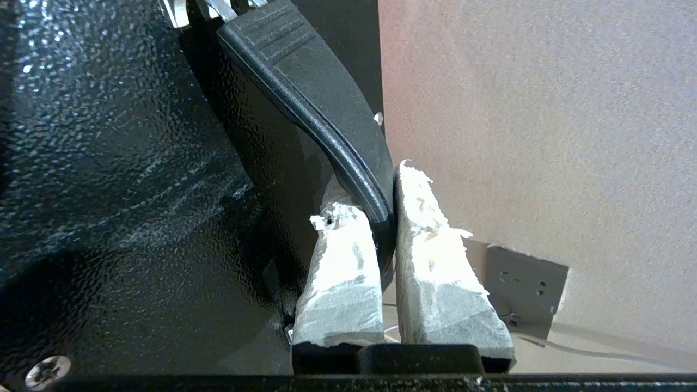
[request] How much deeper does pixel (561, 321) sit in the image than pixel (674, 350)? In cm, please. Number only.
[reply] 7.3
[request] What's the depth of the wall socket at (525, 288) in this frame? In cm, please. Number only.
[reply] 45.7
[request] Work out how far pixel (660, 340) is from the camera's viewpoint. In cm, please. Number only.
[reply] 38.6
[request] Could you check which is nearer to the camera, pixel (512, 35) or pixel (434, 149)?
[reply] pixel (512, 35)
[request] Roughly how far is the wall socket at (525, 288) from pixel (660, 340) in the actual scene? In cm, please. Number only.
[reply] 14.3
[request] Find the distance between pixel (595, 184) and the camera. In cm, please. Number only.
[reply] 32.9
